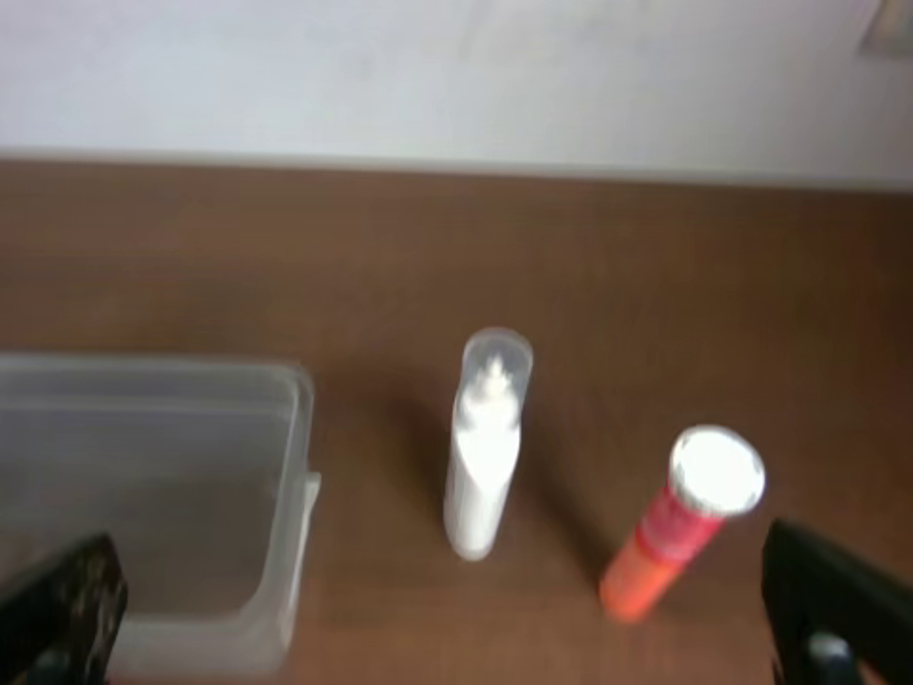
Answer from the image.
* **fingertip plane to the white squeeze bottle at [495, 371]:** 167 mm
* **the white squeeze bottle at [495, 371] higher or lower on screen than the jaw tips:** Higher
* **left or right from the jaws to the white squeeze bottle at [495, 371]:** Right
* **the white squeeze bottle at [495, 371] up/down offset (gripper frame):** 52 mm down
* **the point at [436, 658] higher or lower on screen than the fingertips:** Lower
